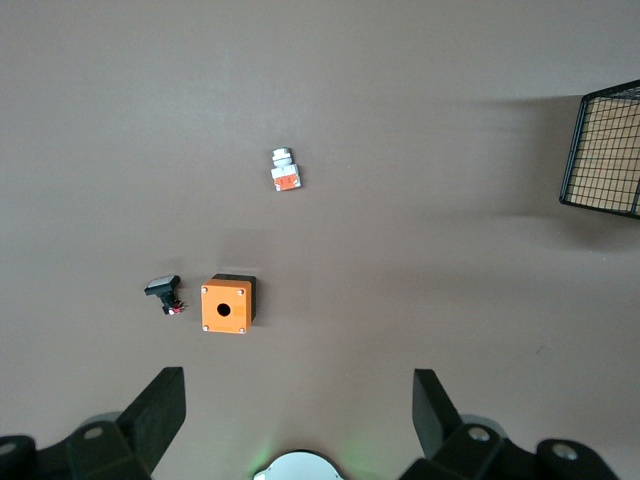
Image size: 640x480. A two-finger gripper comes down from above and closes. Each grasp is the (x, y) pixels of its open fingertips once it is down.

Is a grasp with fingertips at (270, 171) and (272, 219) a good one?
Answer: No

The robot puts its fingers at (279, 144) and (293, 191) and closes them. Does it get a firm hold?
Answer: Yes

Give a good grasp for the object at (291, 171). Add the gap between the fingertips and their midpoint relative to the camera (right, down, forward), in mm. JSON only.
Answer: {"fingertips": [[268, 173], [303, 164]], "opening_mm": 57, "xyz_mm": [-58, -118, 604]}

